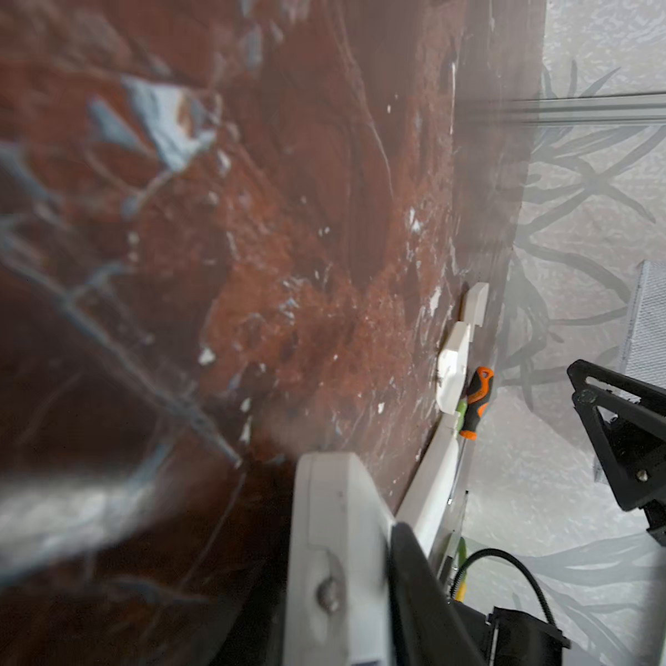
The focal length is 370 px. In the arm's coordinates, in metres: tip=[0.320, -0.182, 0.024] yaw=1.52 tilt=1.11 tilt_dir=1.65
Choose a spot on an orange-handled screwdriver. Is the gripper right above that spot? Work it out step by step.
Orange-handled screwdriver: pixel (478, 394)
Going straight down, the gripper lands at: (290, 523)
Gap right in the image ~ 0.339 m
Gap up in the image ~ -0.126 m, ignoring height (the point only appears above the landing spot because of the viewpoint)
Image right, in the arm's axes = (cos(yaw), sin(yaw)) = (cos(1.52), sin(1.52)) = (0.051, 0.999)
Image up, in the arm's axes = (-sin(yaw), cos(yaw)) = (-0.999, 0.051)
Move = gap right * image right + gap up * image up = 0.339 * (0.051, 0.999) + (-0.126) * (-0.999, 0.051) = (0.143, 0.332) m
Target = tip + move = (0.320, -0.182) + (0.143, 0.332) = (0.463, 0.150) m
Length of the move = sqrt(0.143**2 + 0.332**2) = 0.361 m
Lined up (within 0.02 m)? 0.361 >= 0.02, so no
